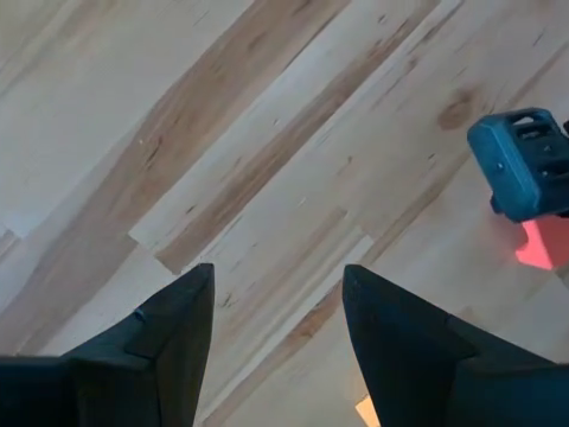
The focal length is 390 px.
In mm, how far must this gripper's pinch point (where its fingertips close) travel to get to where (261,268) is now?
153

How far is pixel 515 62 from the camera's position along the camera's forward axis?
29.2 cm

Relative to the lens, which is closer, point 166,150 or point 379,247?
point 166,150

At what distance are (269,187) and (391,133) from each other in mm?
93

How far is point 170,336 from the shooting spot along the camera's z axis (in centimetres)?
6.3

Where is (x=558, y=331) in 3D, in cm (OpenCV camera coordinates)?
(22.0, 9.5, 32.6)

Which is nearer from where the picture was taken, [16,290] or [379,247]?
[16,290]

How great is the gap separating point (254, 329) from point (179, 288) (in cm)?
19.2

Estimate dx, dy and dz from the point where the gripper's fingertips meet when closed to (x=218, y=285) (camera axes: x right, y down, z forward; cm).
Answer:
(-4.5, 2.8, 14.6)

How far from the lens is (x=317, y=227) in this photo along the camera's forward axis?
0.876ft

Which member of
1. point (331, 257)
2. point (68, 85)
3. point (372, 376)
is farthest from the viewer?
point (331, 257)

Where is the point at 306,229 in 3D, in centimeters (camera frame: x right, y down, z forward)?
(1.4, 1.1, 26.5)

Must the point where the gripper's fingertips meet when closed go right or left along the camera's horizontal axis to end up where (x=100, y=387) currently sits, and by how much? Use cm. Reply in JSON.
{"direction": "left", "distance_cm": 1.8}

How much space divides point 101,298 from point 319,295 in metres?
0.147

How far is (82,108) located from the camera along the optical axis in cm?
22.2

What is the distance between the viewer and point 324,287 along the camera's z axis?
10.80 inches

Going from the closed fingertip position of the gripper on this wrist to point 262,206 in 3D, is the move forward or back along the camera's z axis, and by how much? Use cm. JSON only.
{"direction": "forward", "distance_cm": 14.6}

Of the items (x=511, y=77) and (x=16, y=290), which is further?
(x=511, y=77)

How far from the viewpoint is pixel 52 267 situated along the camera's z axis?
8.99 inches

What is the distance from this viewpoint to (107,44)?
0.724ft

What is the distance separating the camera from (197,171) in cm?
24.3

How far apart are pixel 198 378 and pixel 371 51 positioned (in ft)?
0.787

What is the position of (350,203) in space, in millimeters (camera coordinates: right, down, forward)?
(45, -7, 271)

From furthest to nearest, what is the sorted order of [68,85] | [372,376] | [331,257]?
[331,257] > [68,85] > [372,376]

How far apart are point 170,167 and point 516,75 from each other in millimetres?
256

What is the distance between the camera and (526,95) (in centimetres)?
29.7
